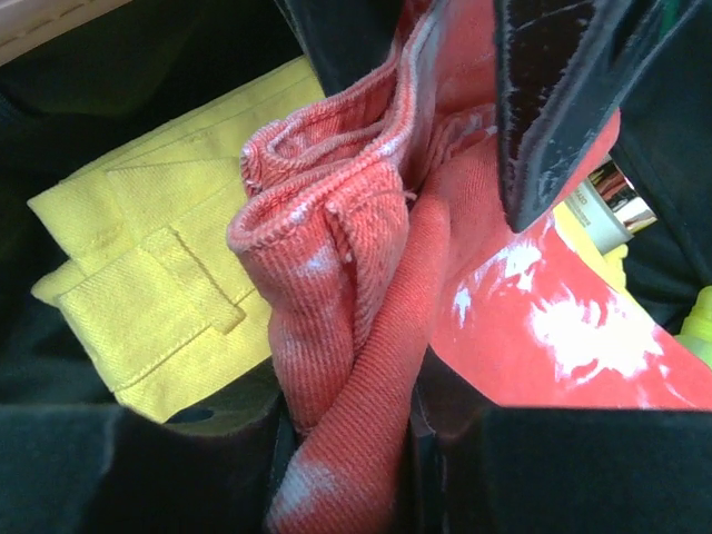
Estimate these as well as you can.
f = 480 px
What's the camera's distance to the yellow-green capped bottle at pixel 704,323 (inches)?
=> Estimated at 11.8 in.
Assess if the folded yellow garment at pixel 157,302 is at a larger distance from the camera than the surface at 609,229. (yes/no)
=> No
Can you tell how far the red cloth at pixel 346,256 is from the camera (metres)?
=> I'd say 0.081 m.
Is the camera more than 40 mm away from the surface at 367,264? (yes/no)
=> Yes
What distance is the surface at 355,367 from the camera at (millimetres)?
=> I'd estimate 88 mm.
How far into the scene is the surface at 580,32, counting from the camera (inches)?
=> 2.5 in from the camera.
